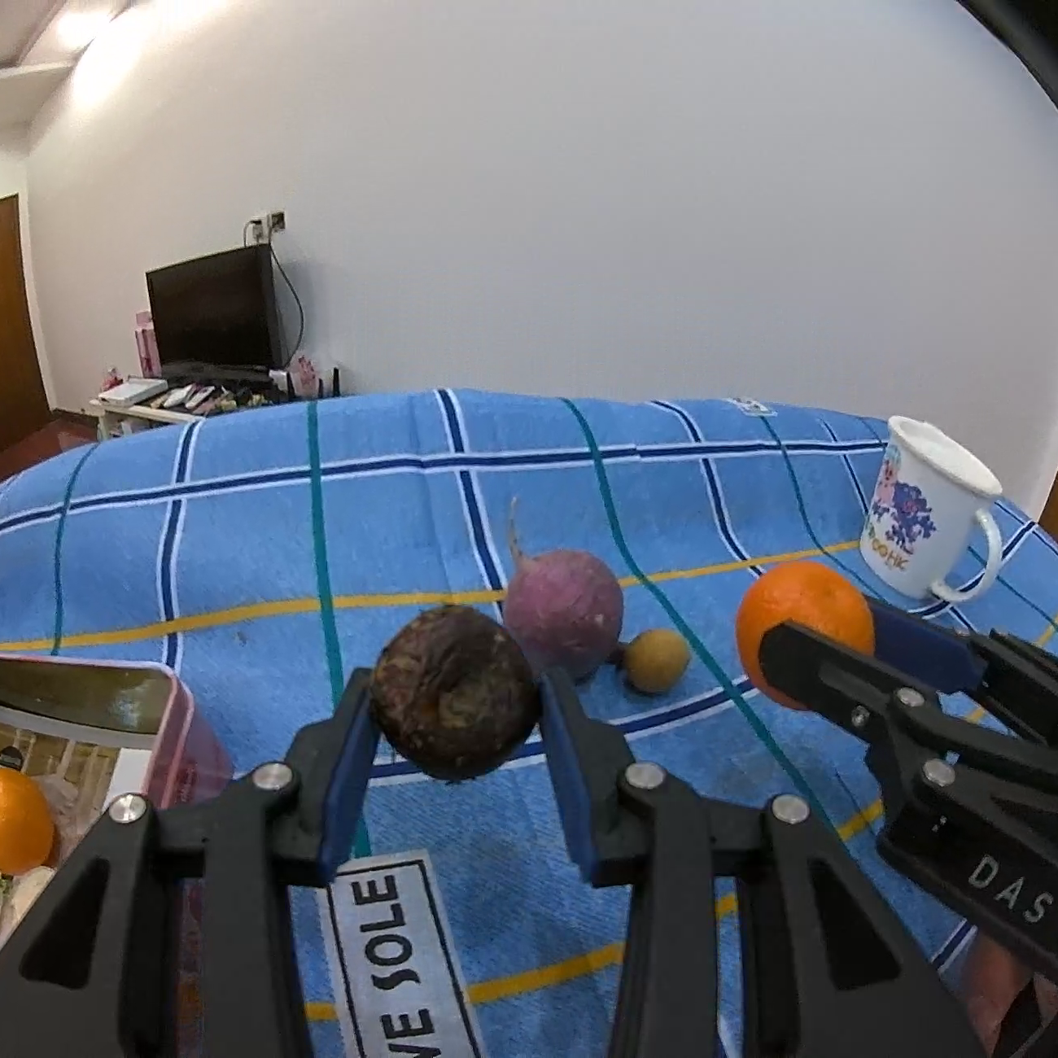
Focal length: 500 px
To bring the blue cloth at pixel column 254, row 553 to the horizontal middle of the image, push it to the right.
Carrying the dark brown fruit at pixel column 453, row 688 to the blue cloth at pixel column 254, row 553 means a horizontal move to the left in the frame.
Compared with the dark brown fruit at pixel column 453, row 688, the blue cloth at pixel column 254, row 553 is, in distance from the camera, farther.
